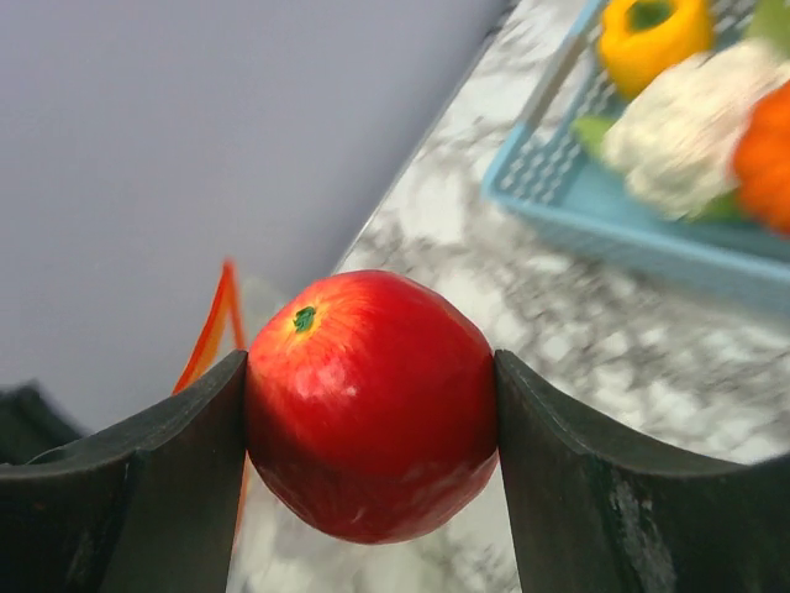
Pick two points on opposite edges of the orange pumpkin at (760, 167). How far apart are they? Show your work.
Actual size: about 5.8 cm
Opposite edges: (760, 100), (760, 221)
Size in pixels = 221 - 100 = 121 px
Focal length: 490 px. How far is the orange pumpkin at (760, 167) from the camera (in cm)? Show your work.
Depth = focal length * actual size / size in pixels = 490 * 5.8 / 121 = 23.5 cm
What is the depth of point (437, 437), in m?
0.114
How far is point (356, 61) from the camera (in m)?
0.551
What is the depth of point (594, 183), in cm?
39.5
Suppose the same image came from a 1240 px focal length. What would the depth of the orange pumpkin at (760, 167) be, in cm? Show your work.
Depth = focal length * actual size / size in pixels = 1240 * 5.8 / 121 = 59.4 cm
